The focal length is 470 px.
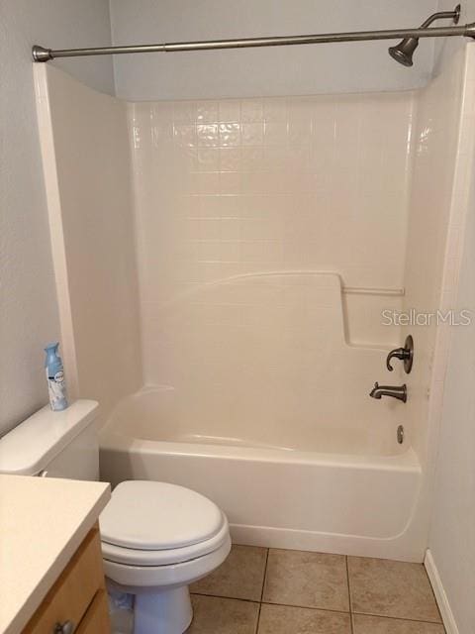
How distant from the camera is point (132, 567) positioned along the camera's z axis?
127 cm

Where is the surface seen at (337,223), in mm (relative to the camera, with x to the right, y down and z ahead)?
(471, -439, 2197)

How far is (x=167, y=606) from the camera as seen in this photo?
1.43 meters

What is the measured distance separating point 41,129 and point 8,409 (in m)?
0.90

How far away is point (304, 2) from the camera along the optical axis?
6.61 feet

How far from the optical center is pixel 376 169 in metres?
2.12

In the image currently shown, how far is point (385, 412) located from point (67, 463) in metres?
1.45

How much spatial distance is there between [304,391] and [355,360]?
29 centimetres

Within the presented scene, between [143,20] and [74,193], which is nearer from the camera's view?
[74,193]

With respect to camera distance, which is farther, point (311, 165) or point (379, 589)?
point (311, 165)

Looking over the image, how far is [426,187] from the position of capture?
1817 mm

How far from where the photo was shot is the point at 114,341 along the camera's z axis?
211 centimetres

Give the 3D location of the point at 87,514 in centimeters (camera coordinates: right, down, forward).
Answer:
(-28, 37, 87)

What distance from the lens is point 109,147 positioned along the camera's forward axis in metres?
2.03

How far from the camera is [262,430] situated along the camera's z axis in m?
2.37

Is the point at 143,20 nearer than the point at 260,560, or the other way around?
the point at 260,560

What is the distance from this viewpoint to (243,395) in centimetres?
237

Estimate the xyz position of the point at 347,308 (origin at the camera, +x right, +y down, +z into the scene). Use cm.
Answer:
(54, -4, 228)

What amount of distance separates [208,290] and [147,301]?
1.07ft

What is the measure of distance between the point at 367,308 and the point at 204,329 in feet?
2.66

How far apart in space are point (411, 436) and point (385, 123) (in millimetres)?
1338
